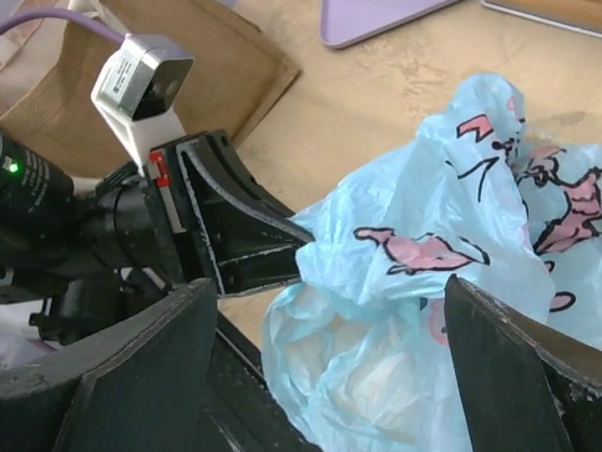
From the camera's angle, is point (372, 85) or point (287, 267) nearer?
point (287, 267)

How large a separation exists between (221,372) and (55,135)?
28.8cm

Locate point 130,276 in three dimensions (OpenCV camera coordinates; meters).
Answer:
(-0.222, 0.066, 0.653)

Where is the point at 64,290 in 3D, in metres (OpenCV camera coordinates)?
(-0.176, 0.048, 0.376)

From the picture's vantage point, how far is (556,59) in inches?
16.68

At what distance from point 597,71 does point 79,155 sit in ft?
1.61

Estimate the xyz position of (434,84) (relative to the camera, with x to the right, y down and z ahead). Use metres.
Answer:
(0.137, -0.145, 0.495)

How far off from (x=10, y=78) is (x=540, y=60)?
637mm

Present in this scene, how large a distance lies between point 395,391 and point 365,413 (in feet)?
0.07

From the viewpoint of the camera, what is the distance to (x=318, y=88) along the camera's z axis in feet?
1.96

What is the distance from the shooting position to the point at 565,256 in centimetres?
30.1

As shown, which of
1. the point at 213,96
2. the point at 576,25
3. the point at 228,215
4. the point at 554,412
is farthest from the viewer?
the point at 213,96

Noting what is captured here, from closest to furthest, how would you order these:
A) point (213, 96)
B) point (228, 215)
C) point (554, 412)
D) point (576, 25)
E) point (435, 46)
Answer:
1. point (554, 412)
2. point (228, 215)
3. point (576, 25)
4. point (435, 46)
5. point (213, 96)

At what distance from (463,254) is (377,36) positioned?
1.340 ft

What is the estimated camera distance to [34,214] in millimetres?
297

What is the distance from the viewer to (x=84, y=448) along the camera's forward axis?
0.243 feet

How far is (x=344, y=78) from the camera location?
1.887 feet

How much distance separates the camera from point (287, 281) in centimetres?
31.1

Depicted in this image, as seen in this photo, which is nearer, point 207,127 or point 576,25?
point 576,25

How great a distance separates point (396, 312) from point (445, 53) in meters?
0.34

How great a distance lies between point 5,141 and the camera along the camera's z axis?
279 millimetres

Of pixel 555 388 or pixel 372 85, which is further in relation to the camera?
pixel 372 85

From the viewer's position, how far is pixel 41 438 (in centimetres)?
6.4
